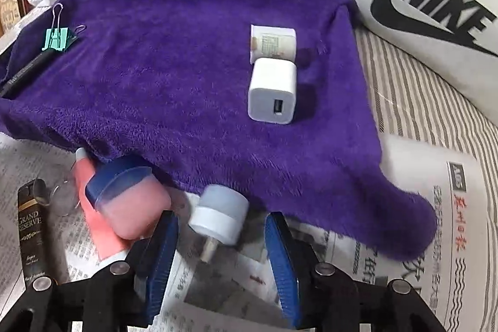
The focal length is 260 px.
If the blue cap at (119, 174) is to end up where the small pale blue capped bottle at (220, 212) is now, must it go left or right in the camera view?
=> right
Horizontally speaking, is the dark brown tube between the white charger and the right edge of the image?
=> no
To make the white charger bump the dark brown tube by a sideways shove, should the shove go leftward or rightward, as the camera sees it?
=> leftward
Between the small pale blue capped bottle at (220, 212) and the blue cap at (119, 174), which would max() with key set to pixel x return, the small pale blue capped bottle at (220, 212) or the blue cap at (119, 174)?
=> the small pale blue capped bottle
